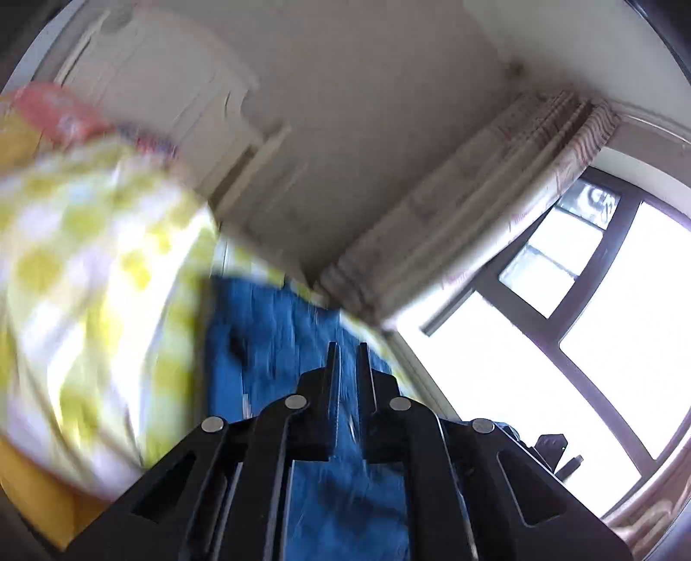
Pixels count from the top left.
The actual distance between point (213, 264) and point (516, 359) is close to 127 centimeters.
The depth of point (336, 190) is 140 centimeters.
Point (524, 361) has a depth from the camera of 101 centimeters.
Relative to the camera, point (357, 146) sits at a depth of 131 centimeters.
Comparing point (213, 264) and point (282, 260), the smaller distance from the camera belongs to point (213, 264).
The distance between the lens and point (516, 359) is 104 centimeters.
